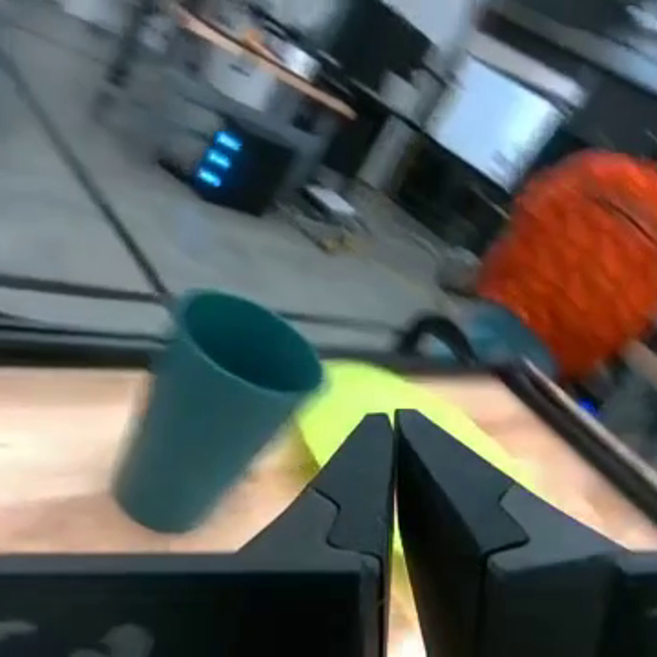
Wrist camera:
To turn away from the cup, should the wrist camera pan left or right?
Options: left | right
right
Of right or left, which half of the picture lacks the cup?
Options: right | left
right
